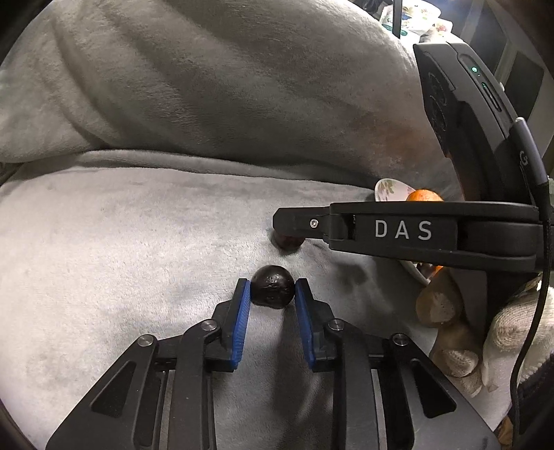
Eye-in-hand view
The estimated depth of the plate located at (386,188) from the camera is 0.232m.
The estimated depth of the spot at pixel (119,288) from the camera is 0.099m.
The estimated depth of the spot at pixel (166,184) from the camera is 0.161m.
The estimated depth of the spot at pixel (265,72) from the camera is 0.126m.
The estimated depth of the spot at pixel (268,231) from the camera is 0.164m.
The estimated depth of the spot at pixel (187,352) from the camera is 0.062m.
